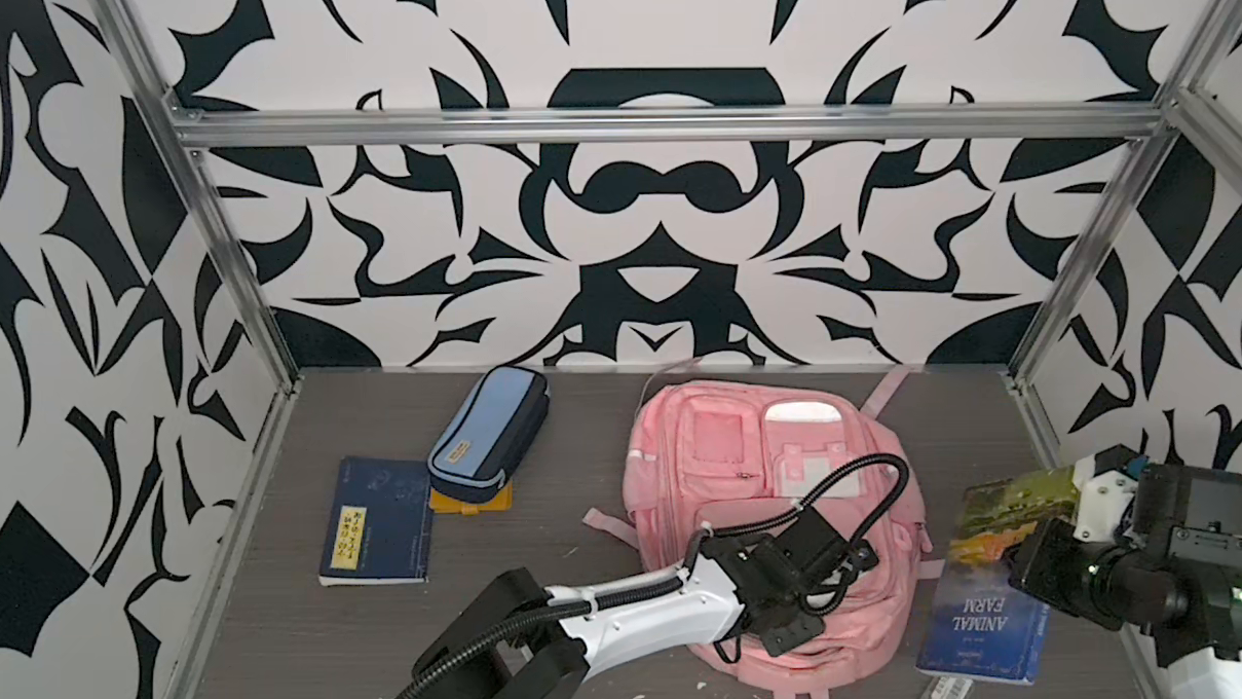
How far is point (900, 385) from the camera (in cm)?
122.9
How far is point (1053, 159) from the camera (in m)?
1.021
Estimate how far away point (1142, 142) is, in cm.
96.9
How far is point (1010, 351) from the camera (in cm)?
127.5
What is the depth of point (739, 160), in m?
1.022
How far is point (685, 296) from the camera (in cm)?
119.3
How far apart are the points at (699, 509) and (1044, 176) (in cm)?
64.3
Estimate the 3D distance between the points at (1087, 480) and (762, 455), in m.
0.442
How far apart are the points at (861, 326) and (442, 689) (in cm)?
94.1
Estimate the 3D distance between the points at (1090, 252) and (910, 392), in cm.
30.8
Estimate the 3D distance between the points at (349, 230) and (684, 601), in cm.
77.3
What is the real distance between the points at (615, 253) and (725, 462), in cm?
34.7
